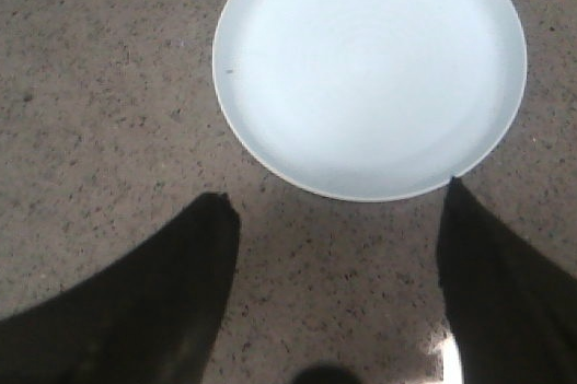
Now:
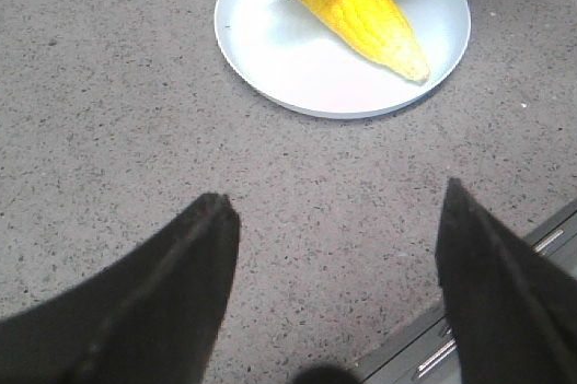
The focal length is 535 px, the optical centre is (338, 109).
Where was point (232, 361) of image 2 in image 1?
out of view
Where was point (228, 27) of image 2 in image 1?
[230, 72]
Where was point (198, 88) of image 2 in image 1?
[203, 154]
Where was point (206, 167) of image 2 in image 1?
hidden
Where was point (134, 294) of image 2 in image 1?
on the gripper
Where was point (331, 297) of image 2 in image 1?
out of view
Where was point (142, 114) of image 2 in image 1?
[143, 194]
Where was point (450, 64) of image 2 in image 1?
[500, 118]
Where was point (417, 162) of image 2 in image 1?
hidden
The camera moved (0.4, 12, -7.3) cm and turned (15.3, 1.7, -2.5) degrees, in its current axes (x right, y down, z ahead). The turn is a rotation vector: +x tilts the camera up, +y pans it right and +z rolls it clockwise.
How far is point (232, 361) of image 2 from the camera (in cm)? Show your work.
Same point in image 1: out of view, so can't triangulate
Depth ≈ 26.8 cm
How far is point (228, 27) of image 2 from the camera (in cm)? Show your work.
Same point in image 1: (230, 72)
Lens distortion: small
Corrected for the turn = (230, 72) rotated by (-15.3, -1.7, 2.5) degrees = (210, 211)
Shift in y = 211 − 27 = 184 px
Pixels from centre = 211 − 109 = 102 px
Depth = (focal length × move down − pixels from centre × move ahead) ÷ shift = (535 × 12 − 102 × (-7.3)) ÷ 184 = (6420 − (-744.6)) ÷ 184 = 7164.6 ÷ 184 = 38.9 cm
